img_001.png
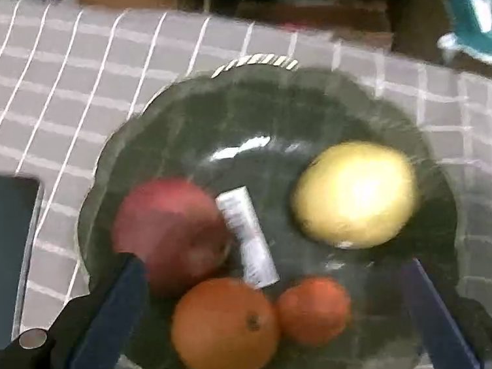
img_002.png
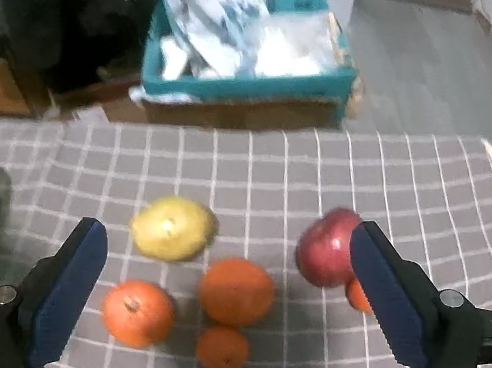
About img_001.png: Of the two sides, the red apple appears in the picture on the left.
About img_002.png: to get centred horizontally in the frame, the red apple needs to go left.
